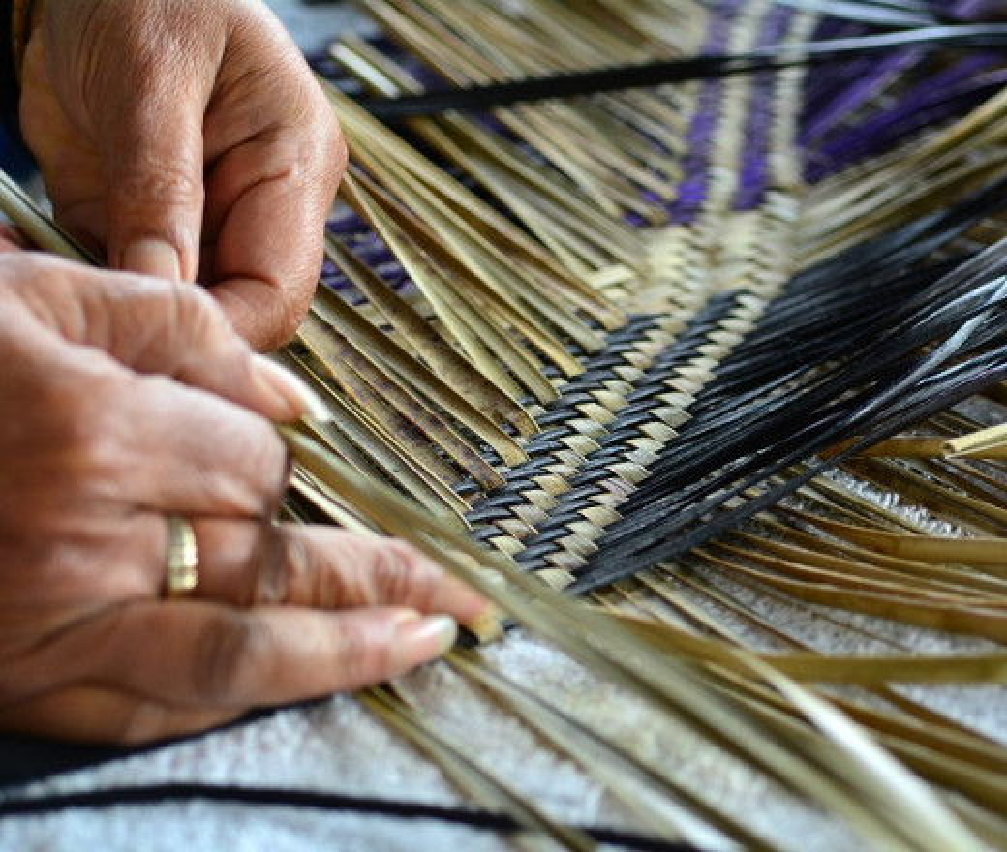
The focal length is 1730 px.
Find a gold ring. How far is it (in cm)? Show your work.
Pixel: (181, 558)
Edge pixels: (181, 517), (181, 597)
Size in pixels = 597 − 517 = 80 px
Actual size ≈ 1.8 cm
Depth = focal length × actual size ÷ size in pixels = 1730 × 1.8 ÷ 80 = 38.9 cm
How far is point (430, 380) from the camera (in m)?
0.518
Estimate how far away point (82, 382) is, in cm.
38.4
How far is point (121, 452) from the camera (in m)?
0.383
